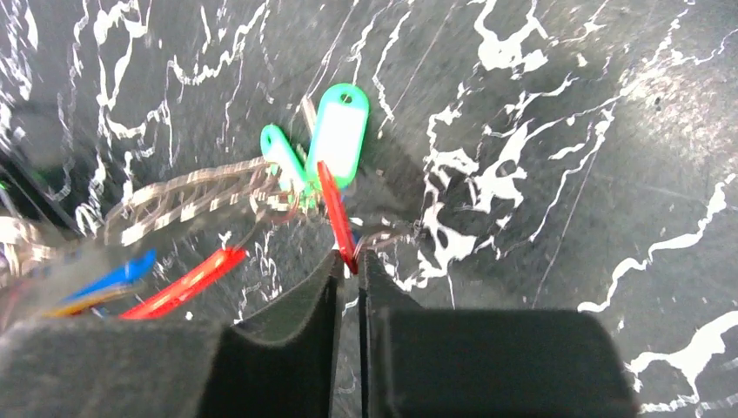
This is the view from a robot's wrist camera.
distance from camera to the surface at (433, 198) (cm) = 17
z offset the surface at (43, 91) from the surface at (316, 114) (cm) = 11
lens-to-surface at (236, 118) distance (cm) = 21
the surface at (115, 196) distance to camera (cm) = 29
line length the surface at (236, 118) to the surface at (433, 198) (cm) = 12
